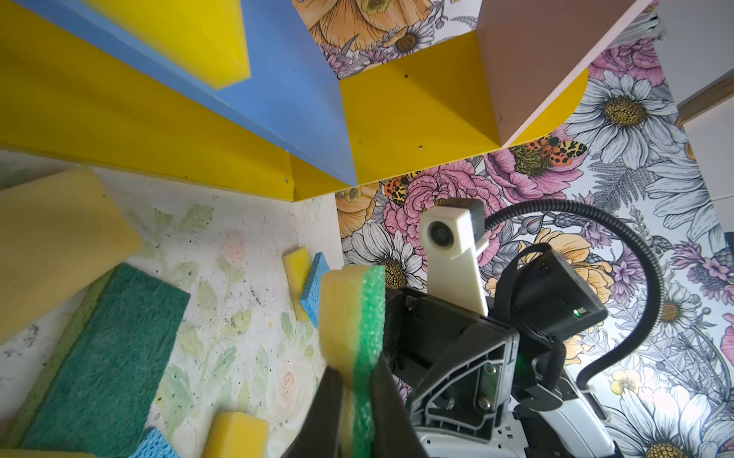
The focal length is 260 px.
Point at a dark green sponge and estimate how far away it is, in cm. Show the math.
Position in the image: (90, 417)
Edge pixels: (68, 352), (154, 395)
Size in pixels = √((154 − 68)² + (395 − 352)²) = 96 px
True size ≈ 7.0 cm
Depth = focal length × true size ÷ size in pixels = 260 × 7.0 ÷ 96 = 19.0 cm
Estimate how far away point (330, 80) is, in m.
0.45
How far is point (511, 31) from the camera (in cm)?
31.4
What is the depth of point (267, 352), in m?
0.38
